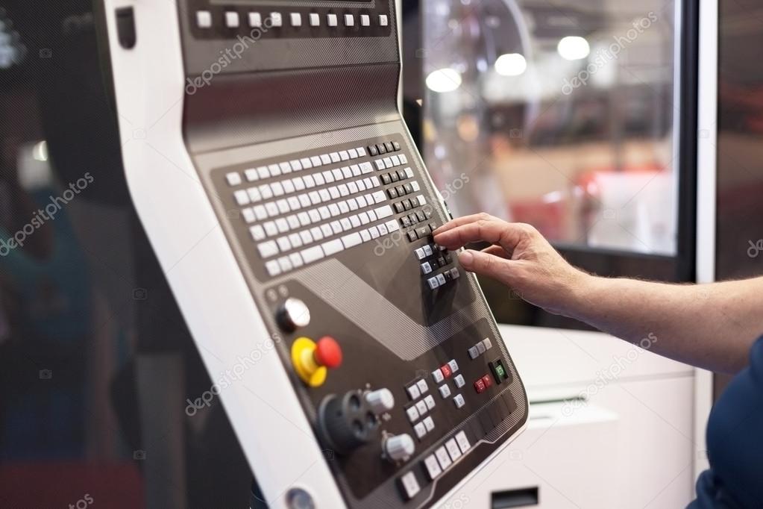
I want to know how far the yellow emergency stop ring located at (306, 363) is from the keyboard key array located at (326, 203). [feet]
Straight line: 0.7 feet.

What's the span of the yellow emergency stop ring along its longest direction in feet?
I'd put the yellow emergency stop ring at 0.2 feet.

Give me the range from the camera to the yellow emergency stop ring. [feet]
I'd say 3.9 feet.

